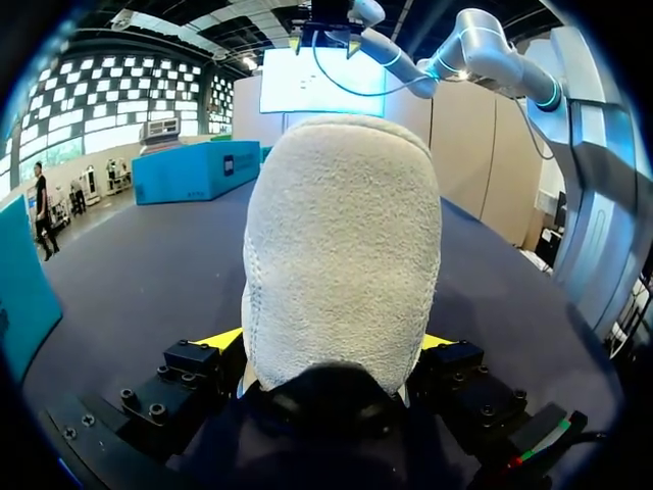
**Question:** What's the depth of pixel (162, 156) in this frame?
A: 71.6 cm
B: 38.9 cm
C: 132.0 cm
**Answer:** B

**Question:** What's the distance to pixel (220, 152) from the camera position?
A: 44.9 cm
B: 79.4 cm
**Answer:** A

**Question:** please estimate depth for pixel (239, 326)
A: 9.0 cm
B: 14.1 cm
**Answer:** B

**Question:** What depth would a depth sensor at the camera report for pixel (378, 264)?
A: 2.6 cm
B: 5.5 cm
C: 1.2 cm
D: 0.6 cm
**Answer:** B

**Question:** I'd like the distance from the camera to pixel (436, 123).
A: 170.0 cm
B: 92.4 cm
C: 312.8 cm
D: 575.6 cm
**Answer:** A

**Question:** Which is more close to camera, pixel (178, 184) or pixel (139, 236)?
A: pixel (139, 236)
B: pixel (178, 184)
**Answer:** A

